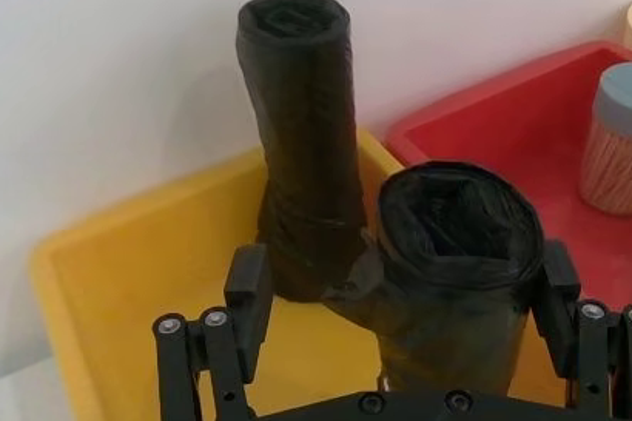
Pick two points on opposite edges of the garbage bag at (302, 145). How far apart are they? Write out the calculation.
Physical size: about 4.1 cm
Edge pixels: (264, 148), (355, 141)
Size in pixels = sqrt((355 - 264)^2 + (148 - 141)^2) = 91 px
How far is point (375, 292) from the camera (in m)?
0.164
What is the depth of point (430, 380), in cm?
17.4
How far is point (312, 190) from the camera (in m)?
0.281
